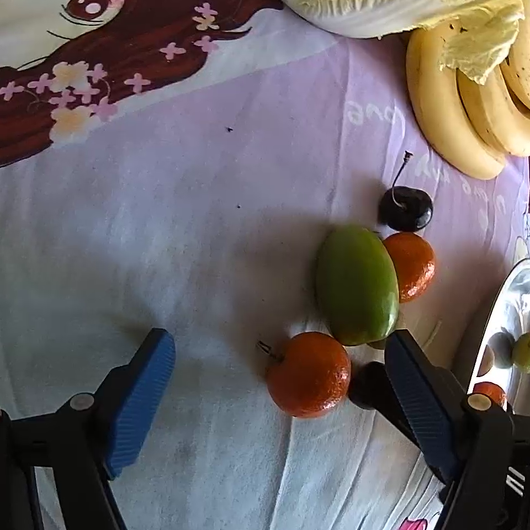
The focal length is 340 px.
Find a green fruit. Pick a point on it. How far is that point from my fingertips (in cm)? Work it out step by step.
Where the fingertips would meet: at (276, 333), depth ~ 13.1 cm
Green fruit: at (356, 285), depth ~ 13.7 cm
Forward = object depth - fingertip depth = 13.7 - 13.1 = 0.6 cm
Right of the fingertips ~ 3.3 cm
Down from the fingertips ~ -1.8 cm
Distance = sqrt(forward**2 + right**2 + down**2) = sqrt(0.6**2 + 3.3**2 + (-1.8)**2) = 3.8 cm
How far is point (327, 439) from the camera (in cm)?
15.2
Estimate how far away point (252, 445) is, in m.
0.132
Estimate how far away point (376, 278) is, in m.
0.137
